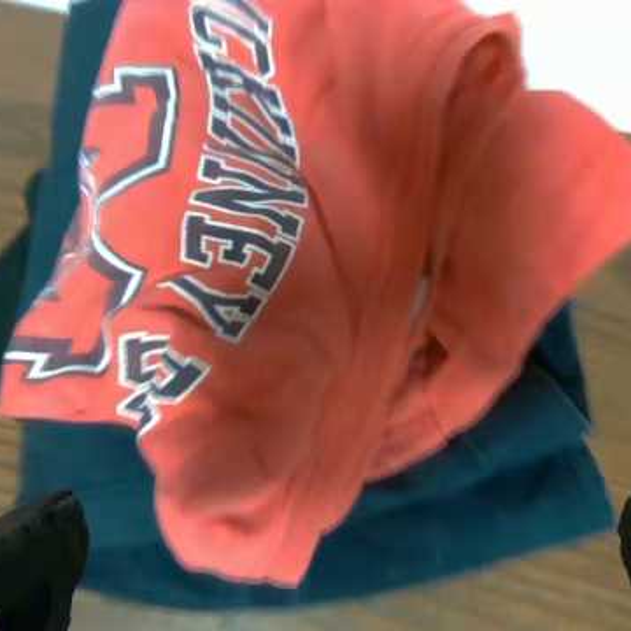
<question>How much further along its pointing direction must the tool tip go to reach the level of the coral cloth at (x=330, y=163), in inches? Round it.</question>
<answer>7 in</answer>
<question>If the gripper were to line up with the coral cloth at (x=330, y=163), would it shift left or right?</question>
<answer>left</answer>
<question>In the gripper frame, what's the up/down move from the current aim to the coral cloth at (x=330, y=163), in inches? Round it.</question>
<answer>up 1 in</answer>
